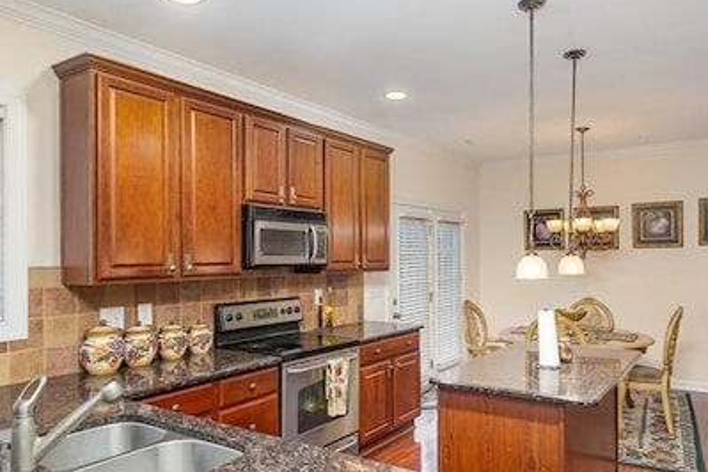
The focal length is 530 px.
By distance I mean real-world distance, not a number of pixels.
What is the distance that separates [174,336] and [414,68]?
217 cm

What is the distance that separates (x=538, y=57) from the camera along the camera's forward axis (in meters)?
3.17

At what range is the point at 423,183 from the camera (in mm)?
5561

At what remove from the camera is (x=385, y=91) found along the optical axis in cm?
391

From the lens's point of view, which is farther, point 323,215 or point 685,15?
point 323,215

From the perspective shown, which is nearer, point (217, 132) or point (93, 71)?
point (93, 71)

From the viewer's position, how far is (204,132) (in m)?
3.08

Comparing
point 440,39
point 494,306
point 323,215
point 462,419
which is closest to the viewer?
point 462,419

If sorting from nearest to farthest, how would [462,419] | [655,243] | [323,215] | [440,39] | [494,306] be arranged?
[462,419] → [440,39] → [323,215] → [655,243] → [494,306]

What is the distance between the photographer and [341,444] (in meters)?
3.42

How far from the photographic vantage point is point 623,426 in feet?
13.7

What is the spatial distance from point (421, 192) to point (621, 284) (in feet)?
8.12

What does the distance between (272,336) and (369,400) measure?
2.70ft

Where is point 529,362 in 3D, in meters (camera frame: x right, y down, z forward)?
(0.94, 0.68, 2.73)

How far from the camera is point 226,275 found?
126 inches

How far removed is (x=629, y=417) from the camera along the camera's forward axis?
14.4 ft

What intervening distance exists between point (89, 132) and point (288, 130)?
129 centimetres

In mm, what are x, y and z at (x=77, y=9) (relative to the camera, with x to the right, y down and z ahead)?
(-1325, -1089, 2724)

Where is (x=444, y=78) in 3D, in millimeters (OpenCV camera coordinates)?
(624, -1061, 3589)

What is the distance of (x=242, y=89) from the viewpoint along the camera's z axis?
376cm

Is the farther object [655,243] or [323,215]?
[655,243]

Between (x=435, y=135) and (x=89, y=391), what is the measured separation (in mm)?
3867

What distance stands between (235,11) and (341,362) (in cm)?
209
